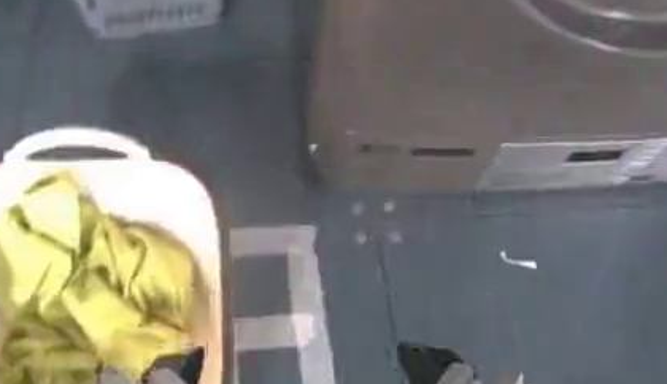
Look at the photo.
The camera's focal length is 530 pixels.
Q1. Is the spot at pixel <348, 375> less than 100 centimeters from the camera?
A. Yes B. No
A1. A.

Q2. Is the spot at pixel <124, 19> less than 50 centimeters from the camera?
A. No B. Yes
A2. A.

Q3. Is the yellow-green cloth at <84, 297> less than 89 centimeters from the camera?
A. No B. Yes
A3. B.

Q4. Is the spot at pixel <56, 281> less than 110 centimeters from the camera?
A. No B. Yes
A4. B.

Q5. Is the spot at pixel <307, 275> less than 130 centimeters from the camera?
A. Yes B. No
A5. A.

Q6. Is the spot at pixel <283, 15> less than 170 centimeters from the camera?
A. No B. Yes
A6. B.

